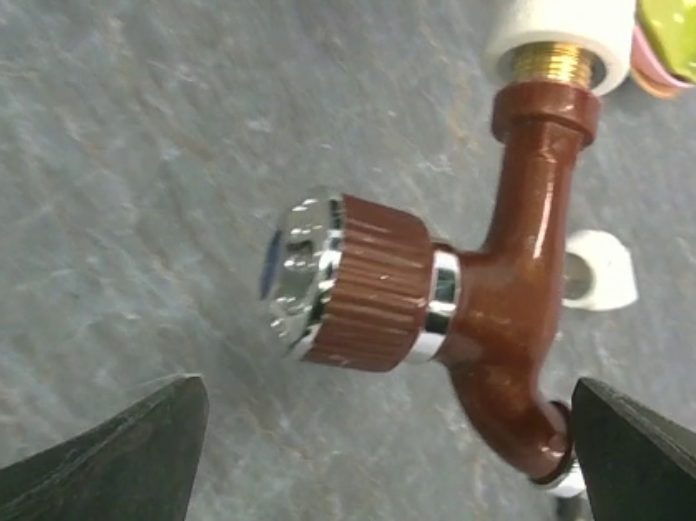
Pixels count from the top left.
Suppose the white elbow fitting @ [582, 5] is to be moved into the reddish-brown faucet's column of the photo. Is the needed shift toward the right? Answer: no
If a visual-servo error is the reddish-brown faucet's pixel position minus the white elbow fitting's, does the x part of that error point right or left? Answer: left
